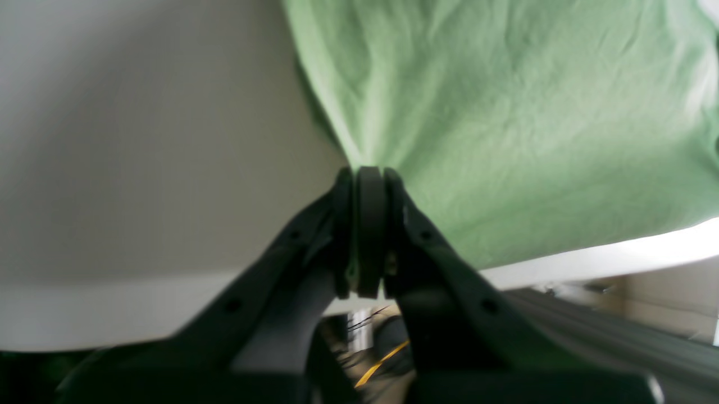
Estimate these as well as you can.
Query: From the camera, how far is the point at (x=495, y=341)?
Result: 55 millimetres.
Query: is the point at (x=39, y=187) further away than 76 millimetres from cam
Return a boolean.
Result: True
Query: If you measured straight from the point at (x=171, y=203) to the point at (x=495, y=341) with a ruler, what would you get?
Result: 165 millimetres.
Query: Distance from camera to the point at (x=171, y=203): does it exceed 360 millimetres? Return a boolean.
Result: False
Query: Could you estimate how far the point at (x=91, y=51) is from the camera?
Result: 143 millimetres.
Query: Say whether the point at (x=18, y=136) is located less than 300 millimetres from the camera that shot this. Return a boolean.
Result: True
